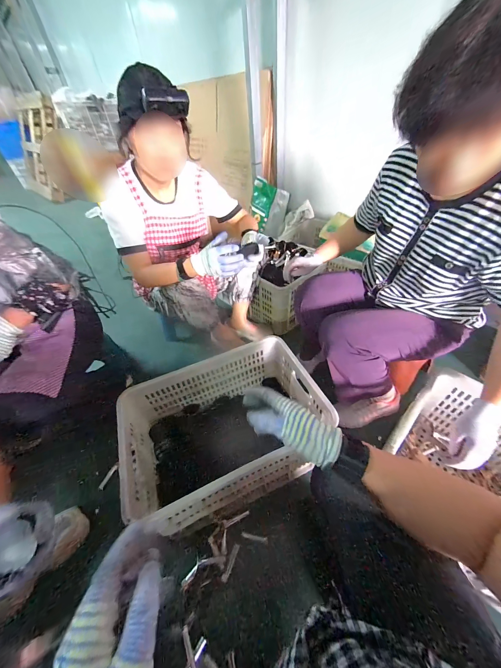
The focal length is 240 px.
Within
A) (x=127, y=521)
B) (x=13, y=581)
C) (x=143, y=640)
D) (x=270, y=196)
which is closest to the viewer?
(x=143, y=640)

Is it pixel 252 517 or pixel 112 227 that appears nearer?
pixel 252 517

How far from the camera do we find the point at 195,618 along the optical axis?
580 mm

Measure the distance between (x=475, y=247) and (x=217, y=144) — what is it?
200.7cm

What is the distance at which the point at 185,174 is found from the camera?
875 millimetres

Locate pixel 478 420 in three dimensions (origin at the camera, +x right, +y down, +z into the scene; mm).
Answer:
(659, 250, 707)

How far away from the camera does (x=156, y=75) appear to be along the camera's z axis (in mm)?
660

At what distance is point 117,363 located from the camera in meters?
1.08

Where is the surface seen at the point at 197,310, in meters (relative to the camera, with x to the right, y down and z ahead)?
(-0.179, -0.080, 0.826)

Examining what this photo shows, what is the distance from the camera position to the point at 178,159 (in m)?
0.75

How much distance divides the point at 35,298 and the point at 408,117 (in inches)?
37.20

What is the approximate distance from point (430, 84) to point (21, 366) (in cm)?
108.8

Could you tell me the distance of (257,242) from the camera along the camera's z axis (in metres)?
0.72

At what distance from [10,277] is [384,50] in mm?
1766

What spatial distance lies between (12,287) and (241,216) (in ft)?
2.54

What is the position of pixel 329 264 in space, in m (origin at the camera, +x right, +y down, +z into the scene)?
(0.414, -0.364, 1.282)

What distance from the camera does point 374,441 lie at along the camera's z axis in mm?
892

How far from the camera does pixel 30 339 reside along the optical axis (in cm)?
72.5

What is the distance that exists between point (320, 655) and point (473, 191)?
33.98 inches

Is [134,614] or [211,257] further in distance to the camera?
[211,257]

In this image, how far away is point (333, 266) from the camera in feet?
4.17

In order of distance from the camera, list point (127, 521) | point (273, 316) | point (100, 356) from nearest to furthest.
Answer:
1. point (127, 521)
2. point (100, 356)
3. point (273, 316)

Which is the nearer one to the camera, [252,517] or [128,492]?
[128,492]
